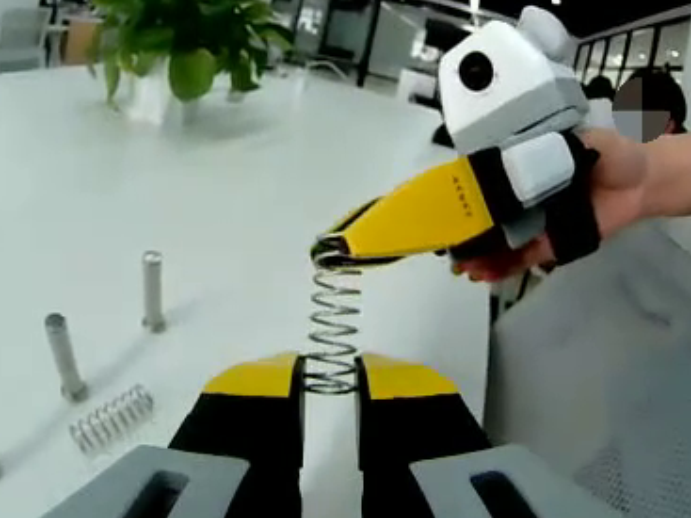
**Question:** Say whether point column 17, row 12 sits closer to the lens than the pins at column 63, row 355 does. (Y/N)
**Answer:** N.

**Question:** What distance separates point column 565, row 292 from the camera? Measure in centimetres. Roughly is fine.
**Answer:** 29 cm.

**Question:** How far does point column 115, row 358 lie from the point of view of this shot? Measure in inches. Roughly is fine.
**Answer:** 8 in.

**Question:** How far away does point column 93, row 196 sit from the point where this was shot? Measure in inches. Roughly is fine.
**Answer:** 14 in.

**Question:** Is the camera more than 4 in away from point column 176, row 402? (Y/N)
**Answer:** Y.

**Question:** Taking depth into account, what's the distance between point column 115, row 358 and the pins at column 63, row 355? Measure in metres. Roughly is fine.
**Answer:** 0.06 m.

